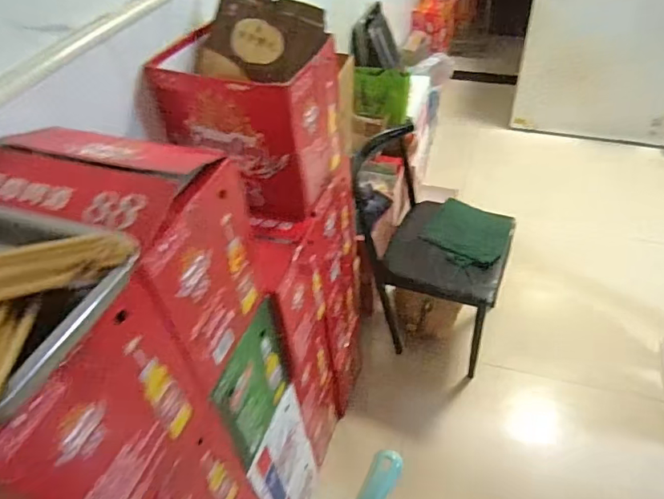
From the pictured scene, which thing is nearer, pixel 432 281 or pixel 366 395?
pixel 432 281

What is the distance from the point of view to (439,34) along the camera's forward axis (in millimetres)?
2618

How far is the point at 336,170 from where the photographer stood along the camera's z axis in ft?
3.475

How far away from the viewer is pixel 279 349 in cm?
91.7

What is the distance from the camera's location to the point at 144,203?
55.5 cm

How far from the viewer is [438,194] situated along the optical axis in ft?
6.908

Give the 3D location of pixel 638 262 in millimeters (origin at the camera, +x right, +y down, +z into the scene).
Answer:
(1599, 69, 2479)

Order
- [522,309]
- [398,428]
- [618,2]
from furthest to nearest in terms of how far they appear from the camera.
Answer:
[618,2]
[522,309]
[398,428]

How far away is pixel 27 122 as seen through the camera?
713mm

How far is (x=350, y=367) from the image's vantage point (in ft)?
4.851

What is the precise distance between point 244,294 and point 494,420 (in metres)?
1.236

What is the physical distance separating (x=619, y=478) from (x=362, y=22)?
67.26 inches

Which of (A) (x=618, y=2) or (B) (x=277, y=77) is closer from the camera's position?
(B) (x=277, y=77)

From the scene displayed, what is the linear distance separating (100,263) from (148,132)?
529 millimetres

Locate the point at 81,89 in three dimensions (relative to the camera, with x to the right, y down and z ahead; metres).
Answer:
(-0.380, -0.242, 0.787)

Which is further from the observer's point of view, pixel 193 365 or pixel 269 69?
pixel 269 69

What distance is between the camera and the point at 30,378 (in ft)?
1.243

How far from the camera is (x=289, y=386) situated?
3.307 feet

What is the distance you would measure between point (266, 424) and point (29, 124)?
62.2 centimetres

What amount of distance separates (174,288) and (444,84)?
203.7cm

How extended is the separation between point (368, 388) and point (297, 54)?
1105 millimetres

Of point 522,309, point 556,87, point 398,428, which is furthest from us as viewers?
point 556,87

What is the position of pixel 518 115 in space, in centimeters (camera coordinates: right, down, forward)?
(93.1, -66.6, 243.7)
